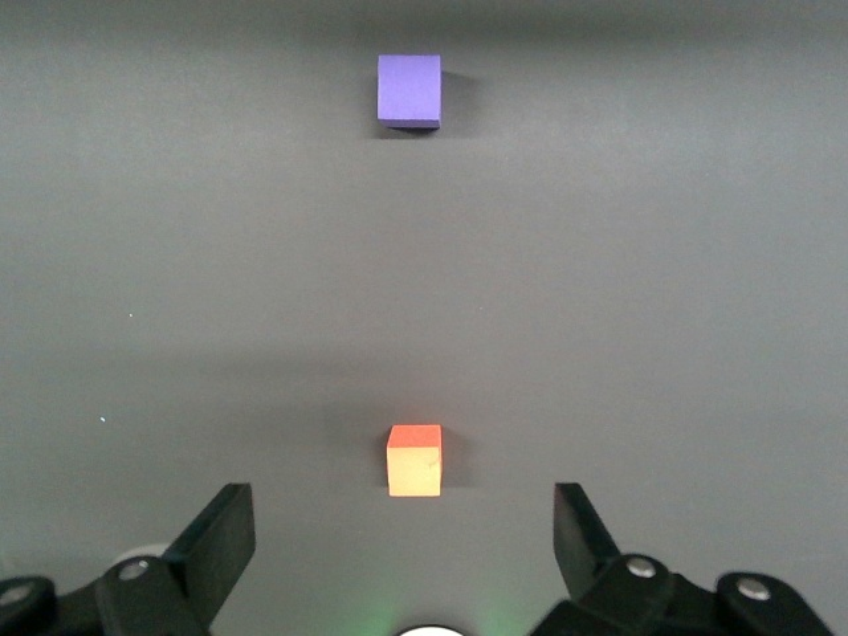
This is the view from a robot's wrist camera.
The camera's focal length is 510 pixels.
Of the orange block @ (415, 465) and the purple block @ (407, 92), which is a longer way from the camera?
Checking the orange block @ (415, 465) against the purple block @ (407, 92), the farther from the camera turns out to be the orange block.
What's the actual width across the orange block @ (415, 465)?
The orange block @ (415, 465) is roughly 2.5 inches across.
